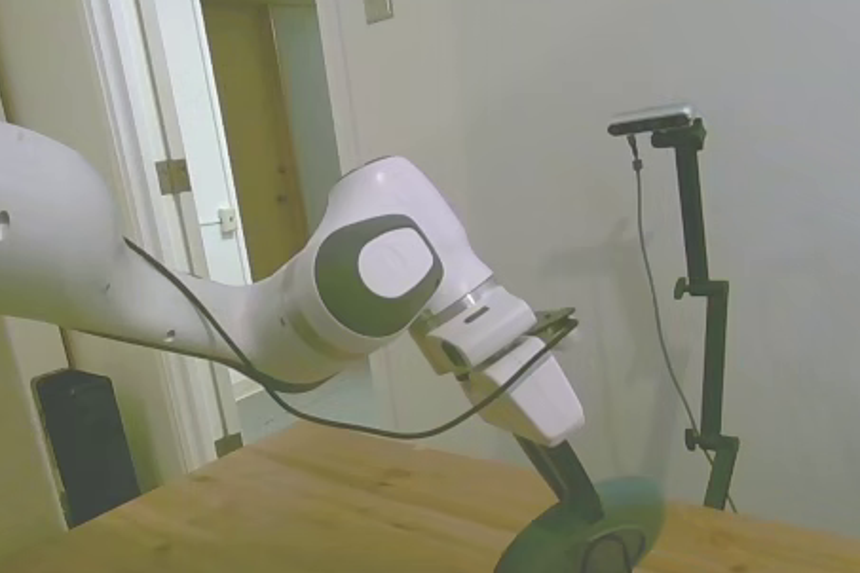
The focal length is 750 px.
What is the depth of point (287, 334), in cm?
56.0
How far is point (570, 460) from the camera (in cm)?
60.9
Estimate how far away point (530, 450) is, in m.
0.66
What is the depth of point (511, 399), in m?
0.54
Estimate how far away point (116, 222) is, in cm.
46.1
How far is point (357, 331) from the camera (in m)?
0.52
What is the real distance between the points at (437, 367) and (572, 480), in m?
0.14
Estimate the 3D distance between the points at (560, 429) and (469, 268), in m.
0.15
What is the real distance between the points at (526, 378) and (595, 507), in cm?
15.3
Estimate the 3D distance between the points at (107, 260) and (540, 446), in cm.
35.6
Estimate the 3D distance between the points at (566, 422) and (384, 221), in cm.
19.8
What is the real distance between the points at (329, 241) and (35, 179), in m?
0.19
